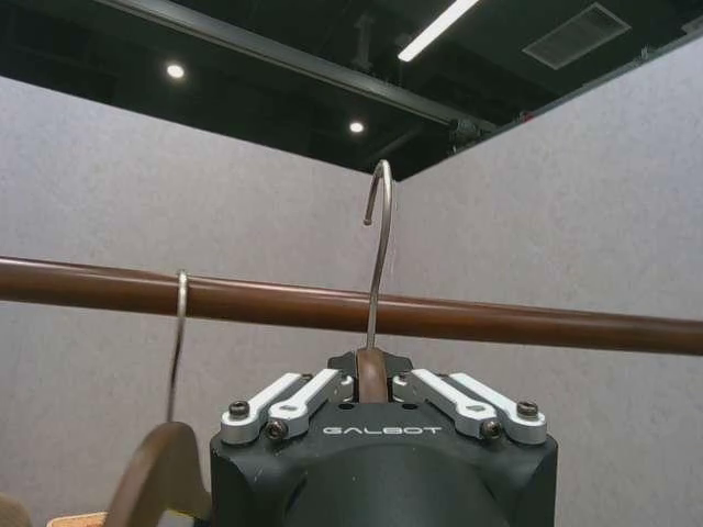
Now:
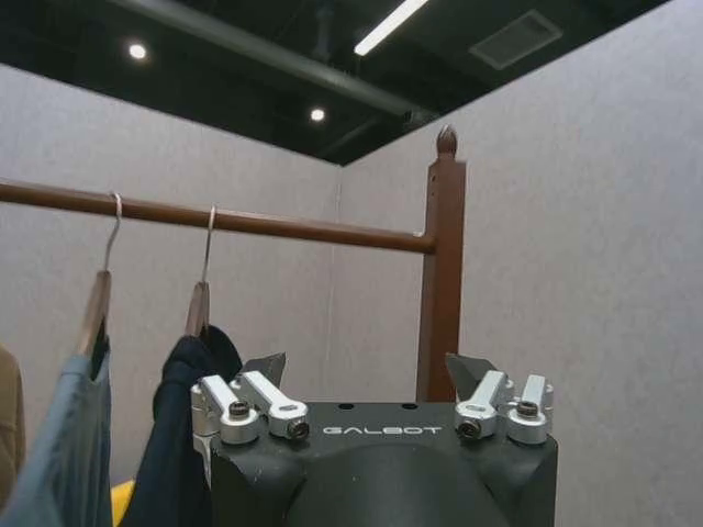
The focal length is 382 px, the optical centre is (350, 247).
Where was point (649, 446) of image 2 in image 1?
out of view
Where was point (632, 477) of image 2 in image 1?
out of view
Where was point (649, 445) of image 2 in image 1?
out of view
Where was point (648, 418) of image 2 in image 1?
out of view
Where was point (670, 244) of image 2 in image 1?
out of view
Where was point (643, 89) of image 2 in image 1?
out of view
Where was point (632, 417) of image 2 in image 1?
out of view
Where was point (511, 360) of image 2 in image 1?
out of view
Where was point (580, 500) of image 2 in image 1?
out of view
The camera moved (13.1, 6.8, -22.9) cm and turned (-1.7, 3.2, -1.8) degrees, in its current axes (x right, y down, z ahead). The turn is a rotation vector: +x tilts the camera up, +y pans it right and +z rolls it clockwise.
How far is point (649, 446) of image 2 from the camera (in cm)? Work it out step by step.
Same point in image 1: out of view, so can't triangulate
Depth: about 59.6 cm
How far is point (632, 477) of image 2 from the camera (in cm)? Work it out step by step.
Same point in image 1: out of view, so can't triangulate
Depth: about 60.9 cm
